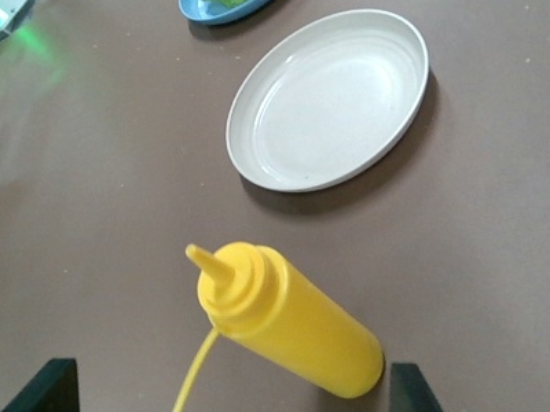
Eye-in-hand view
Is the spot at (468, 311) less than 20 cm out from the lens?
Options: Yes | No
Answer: No
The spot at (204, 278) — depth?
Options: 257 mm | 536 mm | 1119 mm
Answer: 257 mm
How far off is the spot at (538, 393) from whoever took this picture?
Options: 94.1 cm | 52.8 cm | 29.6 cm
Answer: 29.6 cm
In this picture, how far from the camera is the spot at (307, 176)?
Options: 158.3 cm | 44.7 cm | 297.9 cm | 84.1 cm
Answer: 44.7 cm
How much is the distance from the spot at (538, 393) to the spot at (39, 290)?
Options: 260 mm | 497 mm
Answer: 497 mm
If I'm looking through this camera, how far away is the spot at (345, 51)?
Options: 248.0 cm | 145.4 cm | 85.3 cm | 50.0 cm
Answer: 50.0 cm
